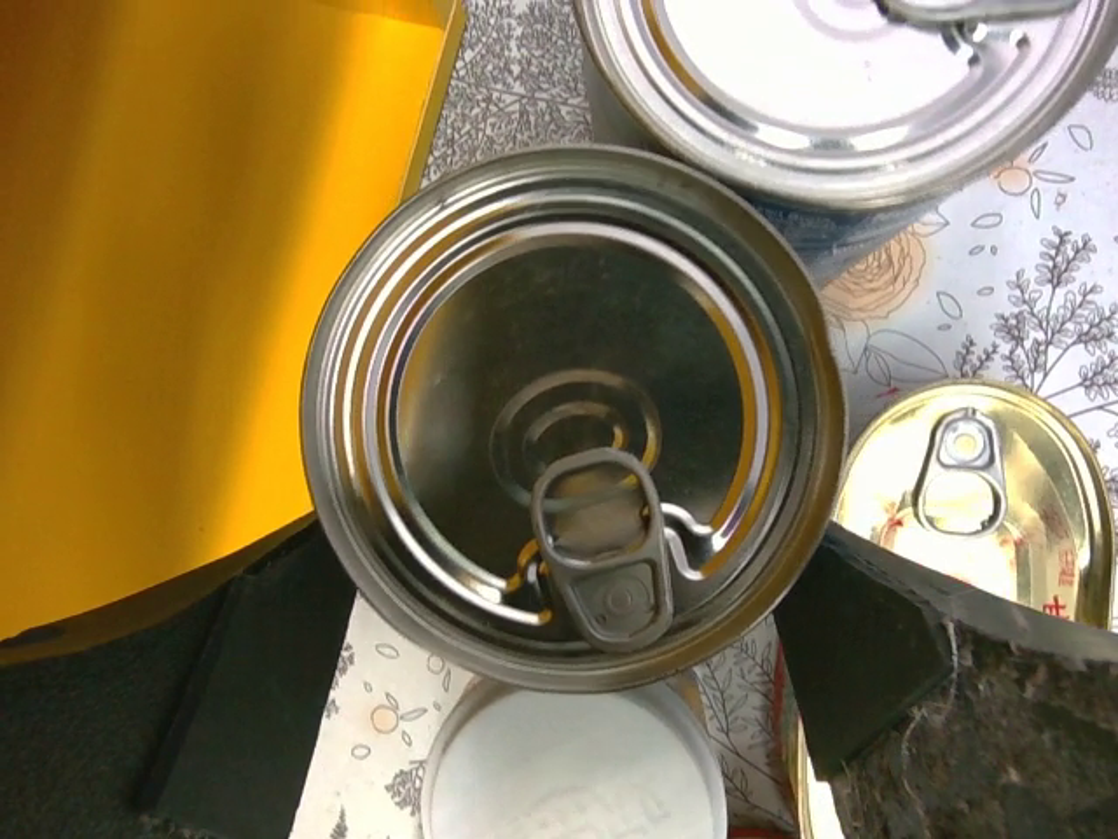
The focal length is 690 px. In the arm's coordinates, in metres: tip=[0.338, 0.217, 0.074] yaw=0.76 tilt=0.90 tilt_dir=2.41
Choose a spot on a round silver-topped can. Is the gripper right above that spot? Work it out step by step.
Round silver-topped can: at (577, 411)
Going straight down, the gripper lands at: (562, 512)
Gap right in the picture ≈ 0.009 m
Gap up in the picture ≈ 0.019 m
Picture right, in the arm's axes = (cos(yaw), sin(yaw)) = (cos(0.76), sin(0.76)) = (0.725, 0.689)
Picture up, in the arm's axes = (-sin(yaw), cos(yaw)) = (-0.689, 0.725)
Move = gap right × picture right + gap up × picture up = 0.009 × (0.725, 0.689) + 0.019 × (-0.689, 0.725) = (-0.007, 0.020) m
Target = tip + move = (0.338, 0.217) + (-0.007, 0.020) = (0.331, 0.237) m
Length of the move = √((-0.007)² + 0.020²) = 0.021 m
Lined up (within 0.02 m)? 0.021 ≥ 0.02, so no
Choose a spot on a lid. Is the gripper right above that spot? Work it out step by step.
Lid: at (832, 104)
Going straight down, the gripper lands at: (562, 512)
Gap right in the picture ≈ 0.048 m
Gap up in the picture ≈ 0.068 m
Picture right, in the arm's axes = (cos(yaw), sin(yaw)) = (cos(0.76), sin(0.76)) = (0.725, 0.689)
Picture up, in the arm's axes = (-sin(yaw), cos(yaw)) = (-0.689, 0.725)
Move = gap right × picture right + gap up × picture up = 0.048 × (0.725, 0.689) + 0.068 × (-0.689, 0.725) = (-0.012, 0.082) m
Target = tip + move = (0.338, 0.217) + (-0.012, 0.082) = (0.326, 0.299) m
Length of the move = √((-0.012)² + 0.082²) = 0.083 m
Lined up (within 0.02 m)? 0.083 ≥ 0.02, so no
